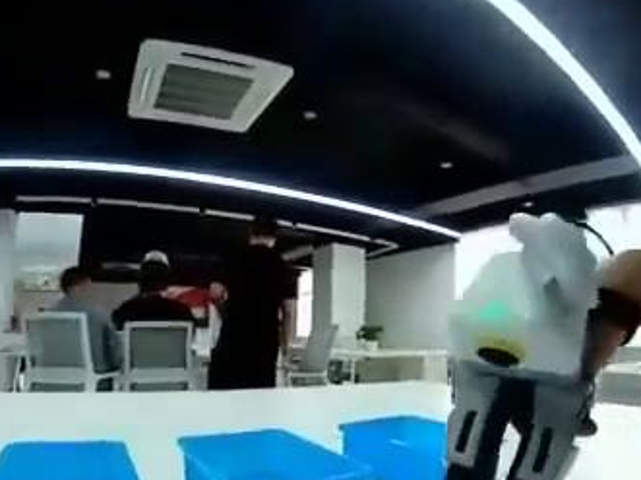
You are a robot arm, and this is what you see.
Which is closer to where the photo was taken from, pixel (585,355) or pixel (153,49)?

pixel (585,355)

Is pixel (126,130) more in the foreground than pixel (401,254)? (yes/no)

yes

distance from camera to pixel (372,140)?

approx. 3.53m

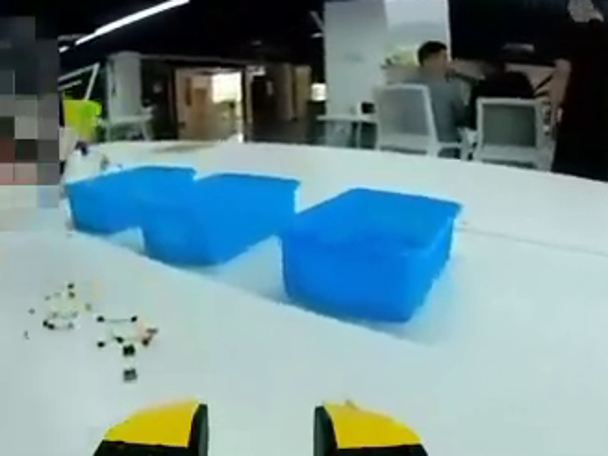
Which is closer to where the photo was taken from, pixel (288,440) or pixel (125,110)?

pixel (288,440)

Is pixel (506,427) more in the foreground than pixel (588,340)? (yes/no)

yes

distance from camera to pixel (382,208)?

approx. 0.41m

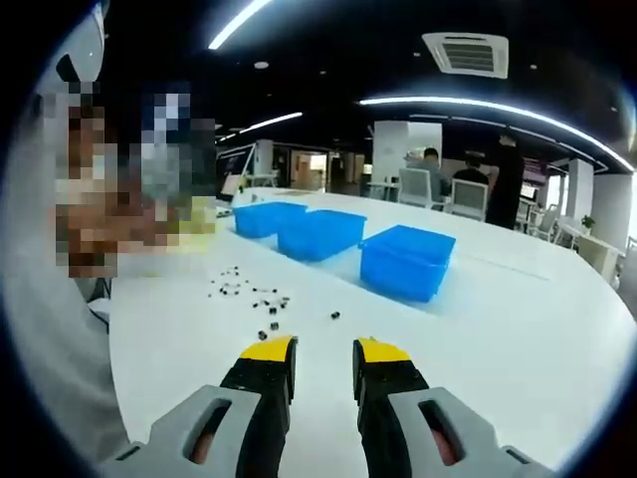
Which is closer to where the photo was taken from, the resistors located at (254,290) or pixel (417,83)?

the resistors located at (254,290)

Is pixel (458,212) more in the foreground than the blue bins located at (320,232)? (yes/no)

no

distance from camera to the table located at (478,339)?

approx. 0.16m

